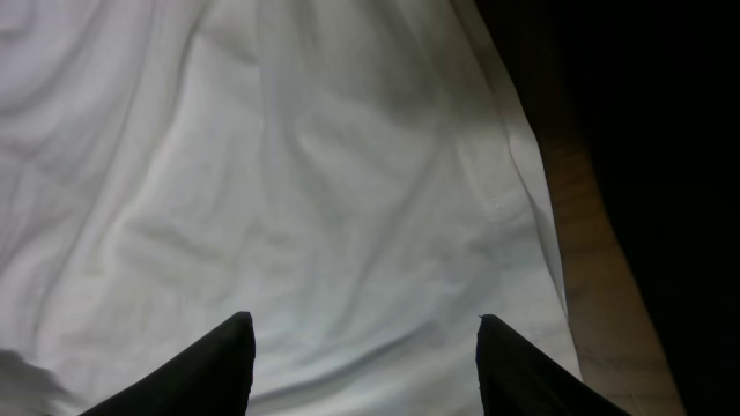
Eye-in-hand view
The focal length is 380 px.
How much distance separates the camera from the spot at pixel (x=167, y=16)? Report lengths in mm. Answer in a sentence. The spot at pixel (x=167, y=16) lies at roughly 203 mm from the camera.
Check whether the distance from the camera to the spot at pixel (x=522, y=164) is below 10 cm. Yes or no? no
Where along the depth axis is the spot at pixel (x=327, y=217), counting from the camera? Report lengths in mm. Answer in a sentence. In this image, the depth of the spot at pixel (x=327, y=217) is roughly 198 mm.
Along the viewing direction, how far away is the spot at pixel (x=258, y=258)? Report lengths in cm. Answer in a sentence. Relative to the camera, the spot at pixel (x=258, y=258) sits at a depth of 21.8 cm.
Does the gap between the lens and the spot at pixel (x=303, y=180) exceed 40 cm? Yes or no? no
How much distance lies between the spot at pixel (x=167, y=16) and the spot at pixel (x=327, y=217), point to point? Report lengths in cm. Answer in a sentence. The vector from the spot at pixel (x=167, y=16) to the spot at pixel (x=327, y=217) has a length of 14.1 cm.
